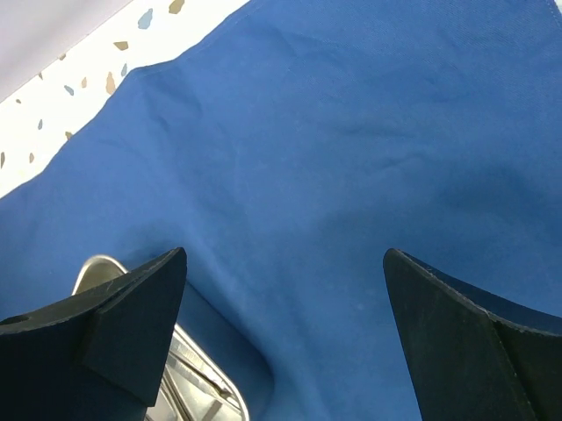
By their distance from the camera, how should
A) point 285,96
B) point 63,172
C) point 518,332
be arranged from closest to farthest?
point 518,332, point 285,96, point 63,172

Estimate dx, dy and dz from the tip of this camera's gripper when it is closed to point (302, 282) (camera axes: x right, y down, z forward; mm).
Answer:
(10, 23, 60)

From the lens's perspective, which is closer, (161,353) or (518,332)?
(518,332)

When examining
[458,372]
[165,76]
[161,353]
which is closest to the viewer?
[458,372]

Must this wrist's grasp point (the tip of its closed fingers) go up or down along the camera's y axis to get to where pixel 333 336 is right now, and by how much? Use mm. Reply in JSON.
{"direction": "down", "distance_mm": 53}

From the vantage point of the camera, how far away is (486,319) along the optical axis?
0.244 feet

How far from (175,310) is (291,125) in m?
0.12

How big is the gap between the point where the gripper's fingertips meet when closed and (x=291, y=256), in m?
0.06

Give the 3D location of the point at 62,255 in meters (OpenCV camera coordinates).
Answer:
(-0.203, 0.036, 0.309)

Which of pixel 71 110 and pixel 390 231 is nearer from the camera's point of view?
pixel 390 231

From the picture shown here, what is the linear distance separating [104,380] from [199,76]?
7.86 inches

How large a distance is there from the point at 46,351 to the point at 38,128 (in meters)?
0.34

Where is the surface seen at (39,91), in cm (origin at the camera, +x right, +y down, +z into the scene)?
(-23.3, -11.7, 31.9)

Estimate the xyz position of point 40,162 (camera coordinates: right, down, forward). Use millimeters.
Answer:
(-235, -51, 324)

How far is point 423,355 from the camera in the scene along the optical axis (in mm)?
108

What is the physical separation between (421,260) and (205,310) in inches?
5.55

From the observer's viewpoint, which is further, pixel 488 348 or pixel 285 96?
pixel 285 96

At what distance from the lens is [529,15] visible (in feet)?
0.50

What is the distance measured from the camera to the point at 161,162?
25.0 cm

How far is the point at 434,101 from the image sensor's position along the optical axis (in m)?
0.17

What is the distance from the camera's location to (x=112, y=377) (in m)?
0.09

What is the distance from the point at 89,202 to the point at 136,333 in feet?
0.74

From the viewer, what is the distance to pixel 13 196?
33.7 cm

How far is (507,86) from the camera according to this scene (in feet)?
0.52

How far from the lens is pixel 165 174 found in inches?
9.79

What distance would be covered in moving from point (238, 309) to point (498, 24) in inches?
8.37

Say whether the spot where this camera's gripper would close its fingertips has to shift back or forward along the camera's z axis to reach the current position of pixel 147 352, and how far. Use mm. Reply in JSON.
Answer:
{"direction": "back", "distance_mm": 40}
